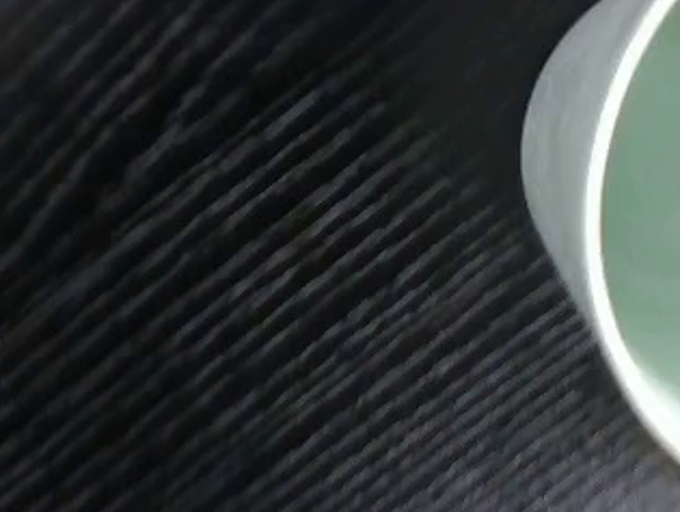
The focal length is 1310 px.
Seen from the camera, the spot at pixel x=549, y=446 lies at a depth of 25.3 cm.
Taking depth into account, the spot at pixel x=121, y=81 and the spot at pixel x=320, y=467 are 8.2 cm apart.
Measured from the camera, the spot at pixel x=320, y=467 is 25.0 cm away.
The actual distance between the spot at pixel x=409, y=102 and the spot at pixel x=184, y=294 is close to 5.5 cm.
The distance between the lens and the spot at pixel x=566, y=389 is 25.2 cm.
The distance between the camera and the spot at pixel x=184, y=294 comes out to 24.5 cm.
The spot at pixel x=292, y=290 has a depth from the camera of 24.6 cm.
